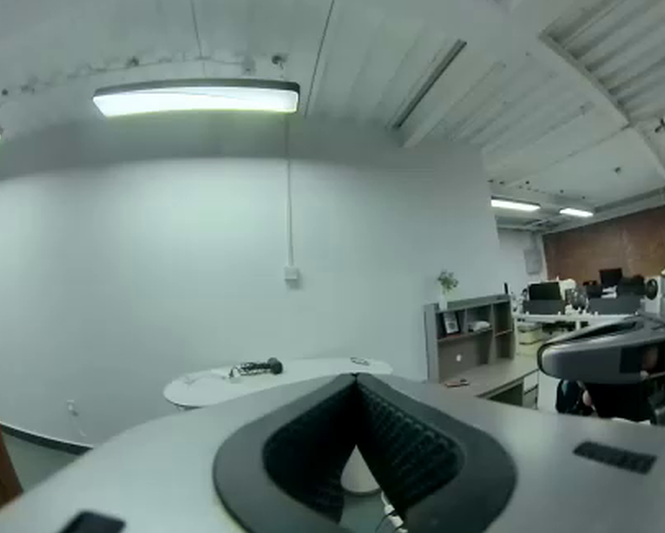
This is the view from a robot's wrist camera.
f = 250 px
Prompt: Say whether the spot at (223,358) is located less than 0.7 metres from the camera that shot this. Reply YES or NO.
Response: NO

Prompt: Need depth of the spot at (212,135) from the camera.
Response: Roughly 1.65 metres

Prompt: What depth does the camera see the spot at (389,333) at?
Response: Roughly 1.74 metres

Prompt: Quick check: how far is the spot at (285,94) from the spot at (464,79)?
Response: Roughly 1.14 metres

Prompt: What's the camera's distance to the spot at (577,204)?
Response: Roughly 3.29 metres

Prompt: Where along the depth axis is the spot at (285,94), counting from the camera?
Response: Roughly 1.14 metres

Prompt: Figure out whether the spot at (377,174) or the spot at (464,79) is nearer the camera.
Response: The spot at (464,79)

Prompt: Find the real distance, not the image one, between the spot at (577,204) and the spot at (223,358).
Response: Roughly 5.82 metres

